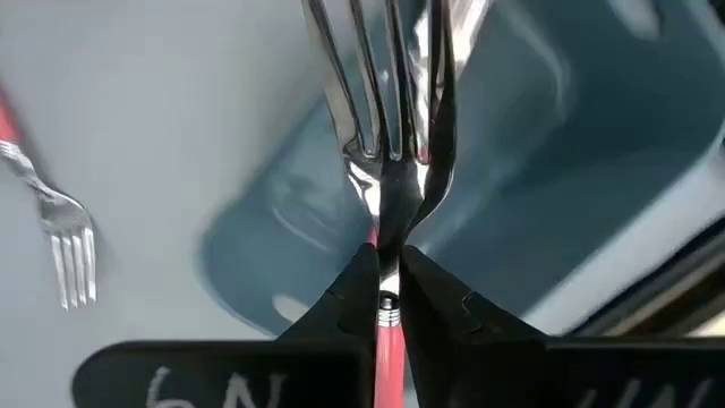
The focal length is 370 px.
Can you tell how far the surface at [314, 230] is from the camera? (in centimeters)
23.9
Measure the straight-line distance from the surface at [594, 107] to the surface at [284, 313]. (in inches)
9.2
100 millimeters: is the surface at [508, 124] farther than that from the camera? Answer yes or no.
Yes.
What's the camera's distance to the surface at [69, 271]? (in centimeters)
23.4
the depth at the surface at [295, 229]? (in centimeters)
23.8
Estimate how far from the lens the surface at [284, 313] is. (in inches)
10.4
